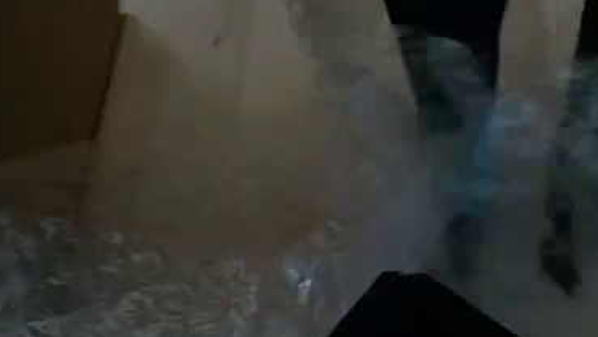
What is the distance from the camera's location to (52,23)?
23.2 centimetres

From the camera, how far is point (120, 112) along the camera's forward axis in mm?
259

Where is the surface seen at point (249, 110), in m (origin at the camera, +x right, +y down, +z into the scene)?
(-0.021, -0.025, 0.237)

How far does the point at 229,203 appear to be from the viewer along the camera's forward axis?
22.6cm

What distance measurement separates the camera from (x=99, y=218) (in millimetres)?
243

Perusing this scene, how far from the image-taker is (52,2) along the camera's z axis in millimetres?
232

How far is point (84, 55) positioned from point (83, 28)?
0.012 meters

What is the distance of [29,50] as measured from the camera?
0.727 feet

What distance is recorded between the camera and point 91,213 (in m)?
0.245

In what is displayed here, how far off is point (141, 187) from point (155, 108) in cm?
3.8

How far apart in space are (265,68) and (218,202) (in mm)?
64

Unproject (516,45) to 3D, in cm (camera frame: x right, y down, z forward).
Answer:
(8.5, -4.8, 19.9)

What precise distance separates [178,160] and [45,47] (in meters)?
0.069

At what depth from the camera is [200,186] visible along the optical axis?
0.768ft

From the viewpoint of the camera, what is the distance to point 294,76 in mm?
235

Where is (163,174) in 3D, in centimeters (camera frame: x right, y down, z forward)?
(-6.0, 0.3, 24.2)
